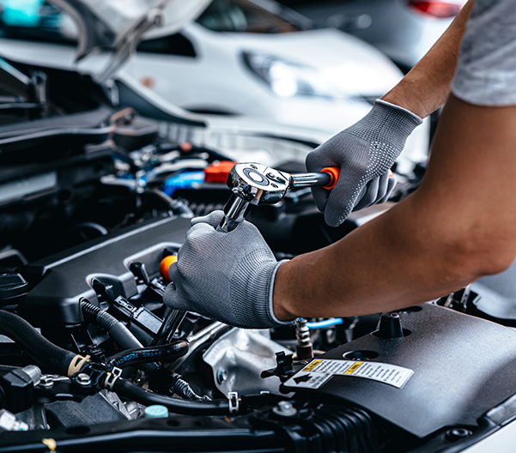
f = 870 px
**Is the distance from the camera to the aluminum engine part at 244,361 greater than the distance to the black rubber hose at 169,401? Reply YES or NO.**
YES

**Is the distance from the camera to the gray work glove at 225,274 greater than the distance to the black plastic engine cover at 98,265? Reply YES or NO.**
NO

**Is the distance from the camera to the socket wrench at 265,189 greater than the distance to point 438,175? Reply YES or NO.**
YES

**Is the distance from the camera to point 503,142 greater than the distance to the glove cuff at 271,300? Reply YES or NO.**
NO

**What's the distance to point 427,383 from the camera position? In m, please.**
1.049 m

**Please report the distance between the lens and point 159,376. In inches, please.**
45.6 in

